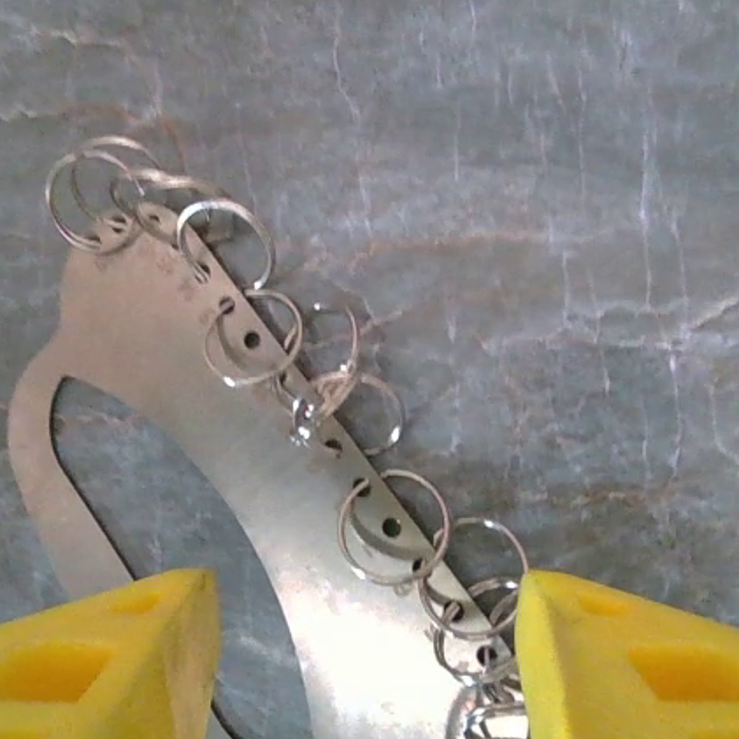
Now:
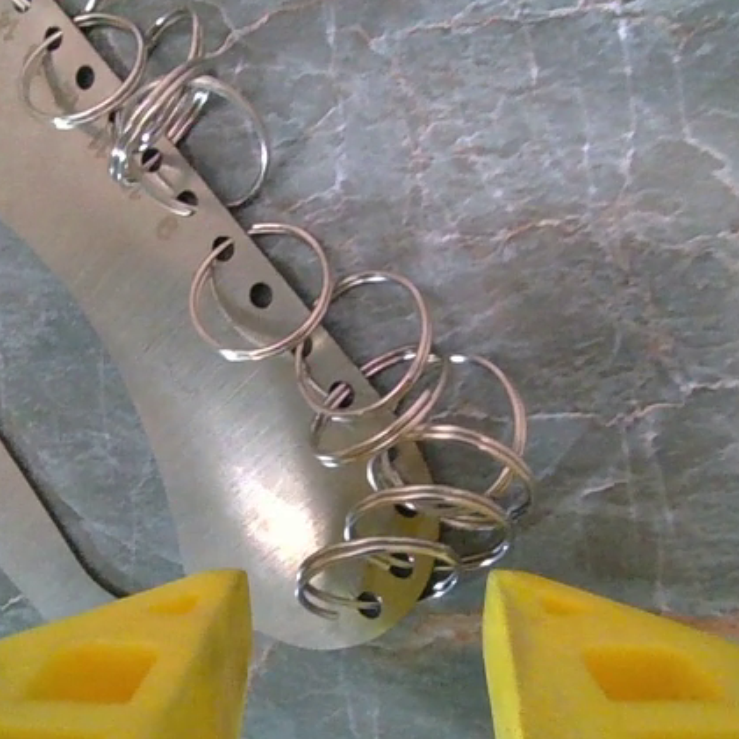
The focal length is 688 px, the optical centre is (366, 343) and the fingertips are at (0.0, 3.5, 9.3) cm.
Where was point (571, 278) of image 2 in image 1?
[632, 538]
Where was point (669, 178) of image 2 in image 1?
[705, 473]
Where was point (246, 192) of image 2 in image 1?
[380, 443]
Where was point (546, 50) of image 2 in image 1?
[616, 369]
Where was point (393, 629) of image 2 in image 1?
out of view
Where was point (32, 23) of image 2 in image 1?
[209, 292]
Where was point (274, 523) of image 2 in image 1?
[395, 706]
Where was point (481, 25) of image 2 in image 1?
[568, 344]
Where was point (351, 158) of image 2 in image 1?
[465, 428]
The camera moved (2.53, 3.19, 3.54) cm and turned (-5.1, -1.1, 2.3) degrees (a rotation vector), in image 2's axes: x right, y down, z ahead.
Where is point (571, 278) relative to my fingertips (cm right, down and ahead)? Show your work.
Same point in image 1: (632, 538)
Lens distortion: small
With the camera's turn undone = (632, 538) rotated by (5.1, 1.1, -2.3) degrees = (648, 464)
Shift in y = 464 - 278 = 186 px
Pixels from centre = 464 - 343 = 121 px
Depth = (focal length * move down - pixels from centre * move ahead) / shift = (688 * 3.19 - 121 * 3.54) / 186 = (2194.72 - 428.34) / 186 = 1766.38 / 186 = 9.5 cm
Right of the camera = (x - centre x) * depth / focal length = (571 - 366) * 9.5 / 688 = 2.8 cm
Down from the camera = (y - centre y) * depth / focal length = (278 - 343) * 9.5 / 688 = -0.9 cm
Offset = (right, down, depth) - fingertips = (2.8, -0.9, 9.5) - (0.0, 3.5, 9.3) = (2.8, -4.4, 0.2) cm
Between the fingers? no
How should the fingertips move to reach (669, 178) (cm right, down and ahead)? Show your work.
Same point in image 1: (705, 473)
Lens distortion: small
With the camera's turn undone = (705, 473) rotated by (5.1, 1.1, -2.3) degrees = (721, 398)
Shift in y = 398 - 178 = 220 px
Pixels from centre = 398 - 343 = 55 px
Depth = (focal length * move down - pixels from centre * move ahead) / shift = (688 * 3.19 - 55 * 3.54) / 220 = (2194.72 - 194.7) / 220 = 2000.02 / 220 = 9.1 cm
Right of the camera = (x - centre x) * depth / focal length = (669 - 366) * 9.1 / 688 = 4.0 cm
Down from the camera = (y - centre y) * depth / focal length = (178 - 343) * 9.1 / 688 = -2.2 cm
Offset = (right, down, depth) - fingertips = (4.0, -2.2, 9.1) - (0.0, 3.5, 9.3) = (4.0, -5.7, -0.2) cm
Between the fingers? no
